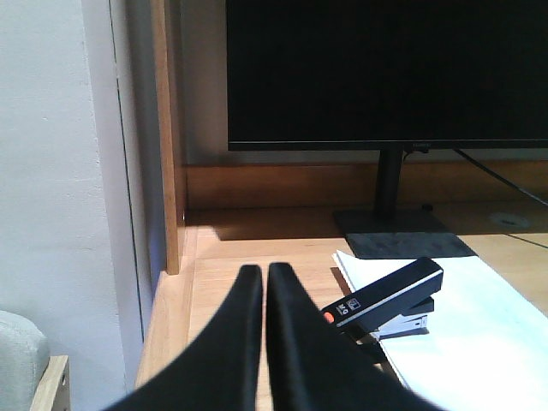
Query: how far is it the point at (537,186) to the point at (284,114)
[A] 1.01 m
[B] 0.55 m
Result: B
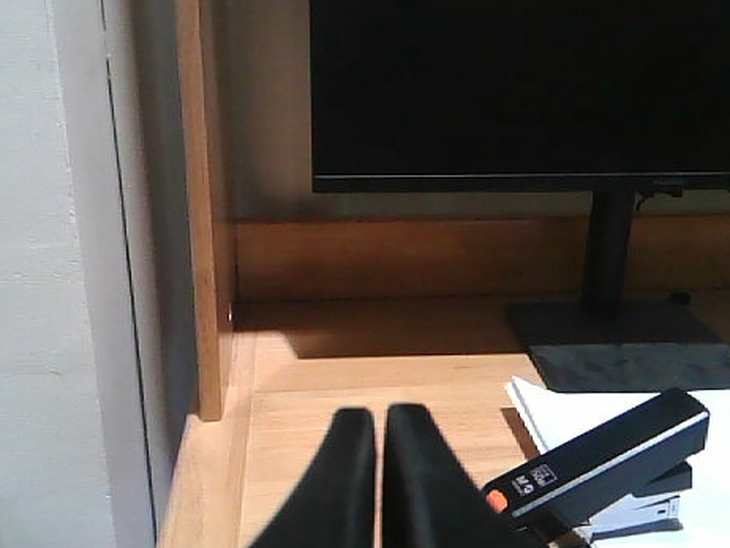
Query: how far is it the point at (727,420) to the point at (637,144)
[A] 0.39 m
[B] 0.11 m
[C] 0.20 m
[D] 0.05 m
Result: C
